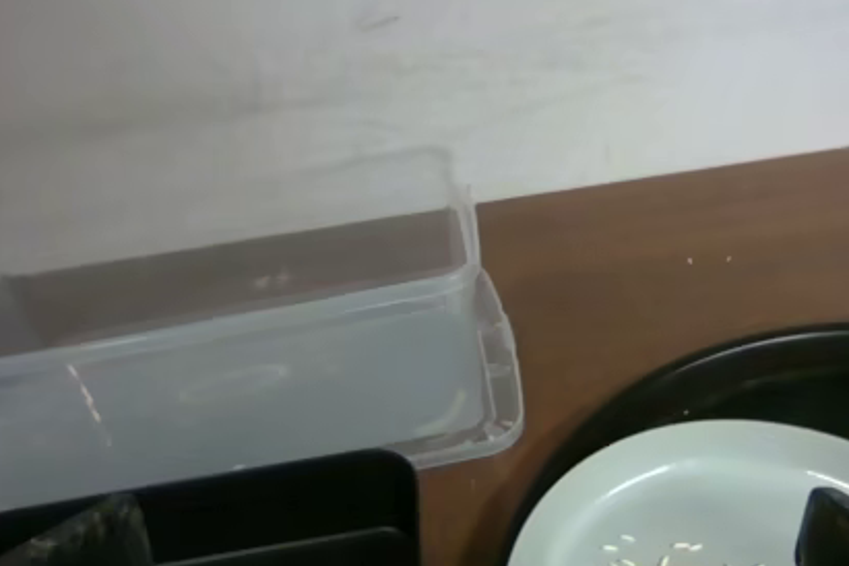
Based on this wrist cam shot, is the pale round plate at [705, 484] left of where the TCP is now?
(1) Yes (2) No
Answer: 2
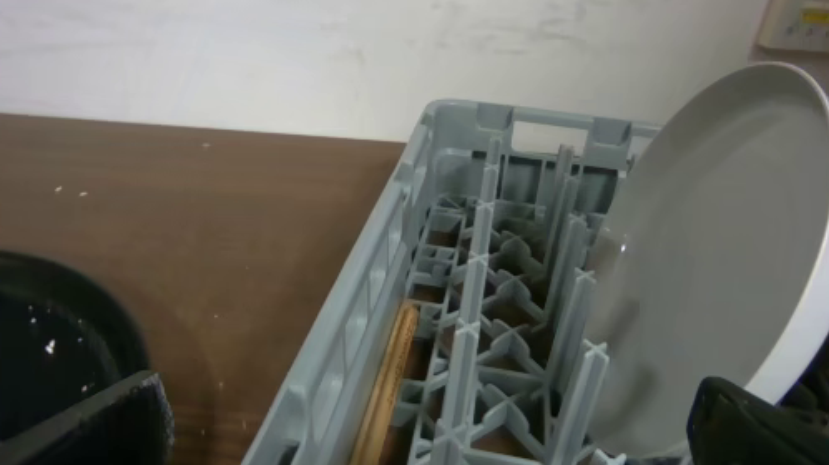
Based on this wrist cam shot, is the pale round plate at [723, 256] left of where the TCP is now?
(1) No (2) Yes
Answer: 1
